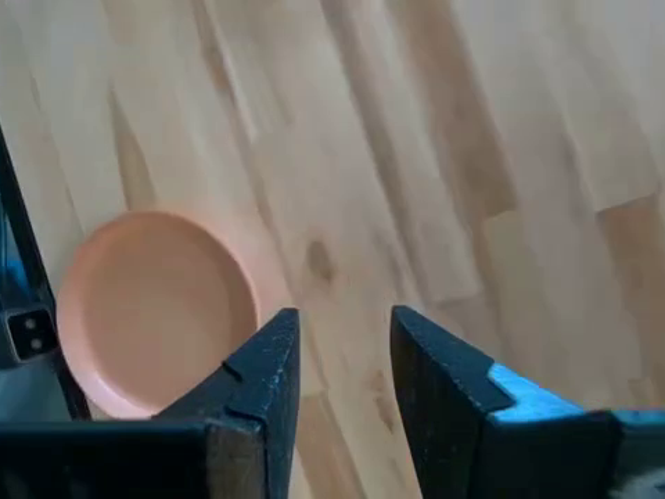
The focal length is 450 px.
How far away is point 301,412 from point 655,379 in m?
0.256

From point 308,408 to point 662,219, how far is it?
11.38 inches

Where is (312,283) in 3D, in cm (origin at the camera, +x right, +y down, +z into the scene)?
(-1.7, 2.7, 35.9)

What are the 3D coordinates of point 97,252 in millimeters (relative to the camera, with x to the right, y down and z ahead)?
(-207, 3, 383)

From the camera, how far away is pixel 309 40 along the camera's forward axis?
349mm

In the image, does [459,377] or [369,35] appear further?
[369,35]

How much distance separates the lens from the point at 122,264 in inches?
15.09

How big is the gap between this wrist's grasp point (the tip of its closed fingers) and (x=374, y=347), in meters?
0.252

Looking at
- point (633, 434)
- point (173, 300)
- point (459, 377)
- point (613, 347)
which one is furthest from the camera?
point (173, 300)

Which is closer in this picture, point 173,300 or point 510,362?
point 510,362

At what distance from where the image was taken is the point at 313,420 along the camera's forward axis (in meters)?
0.365

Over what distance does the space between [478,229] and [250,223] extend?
0.176 m

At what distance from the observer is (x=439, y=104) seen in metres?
0.336

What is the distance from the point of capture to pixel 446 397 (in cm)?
7.3

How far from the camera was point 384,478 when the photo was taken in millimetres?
358

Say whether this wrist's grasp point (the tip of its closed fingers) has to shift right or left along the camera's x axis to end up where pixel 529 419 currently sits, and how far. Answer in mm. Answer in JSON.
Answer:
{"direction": "right", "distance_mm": 22}

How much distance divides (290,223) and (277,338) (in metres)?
0.279

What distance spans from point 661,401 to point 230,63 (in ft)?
1.323

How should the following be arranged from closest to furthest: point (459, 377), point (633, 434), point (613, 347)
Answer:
1. point (633, 434)
2. point (459, 377)
3. point (613, 347)

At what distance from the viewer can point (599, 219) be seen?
1.060 ft

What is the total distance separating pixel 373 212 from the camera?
0.348 metres

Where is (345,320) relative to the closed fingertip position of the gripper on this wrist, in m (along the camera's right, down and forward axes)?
(0.006, 0.037, 0.247)

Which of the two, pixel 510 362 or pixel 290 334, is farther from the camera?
pixel 510 362

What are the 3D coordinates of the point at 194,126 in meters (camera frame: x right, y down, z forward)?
(-0.115, -0.102, 0.369)

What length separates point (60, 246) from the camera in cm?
39.6

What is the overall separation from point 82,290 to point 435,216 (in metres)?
0.313

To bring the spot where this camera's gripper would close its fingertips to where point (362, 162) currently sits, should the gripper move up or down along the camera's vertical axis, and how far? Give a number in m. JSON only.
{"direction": "up", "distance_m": 0.085}
